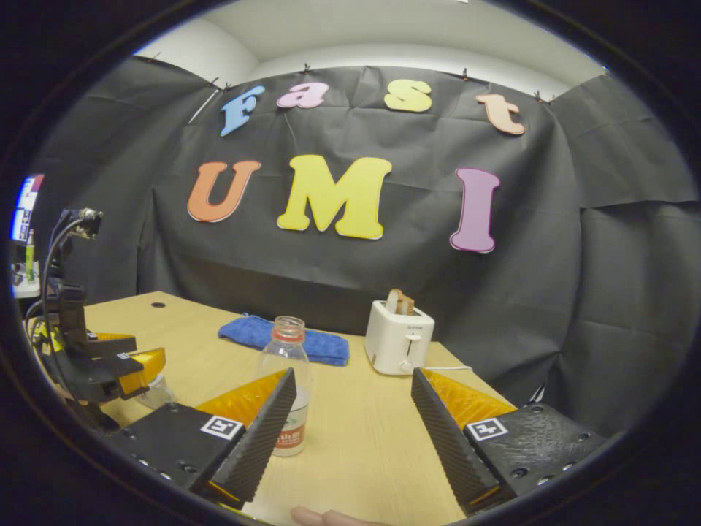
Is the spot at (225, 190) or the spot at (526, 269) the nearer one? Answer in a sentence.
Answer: That would be the spot at (526, 269).
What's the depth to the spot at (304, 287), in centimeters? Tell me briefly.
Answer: Somewhere near 73.2 centimetres.
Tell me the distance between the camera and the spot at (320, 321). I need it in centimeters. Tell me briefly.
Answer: Somewhere near 75.0 centimetres.
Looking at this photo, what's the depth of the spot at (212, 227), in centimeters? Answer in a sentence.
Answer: The spot at (212, 227) sits about 80.1 centimetres away.
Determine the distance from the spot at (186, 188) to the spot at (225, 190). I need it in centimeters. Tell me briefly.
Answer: Roughly 26.7 centimetres in a straight line.
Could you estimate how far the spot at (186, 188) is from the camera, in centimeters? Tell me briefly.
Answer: Depth: 84.4 centimetres.
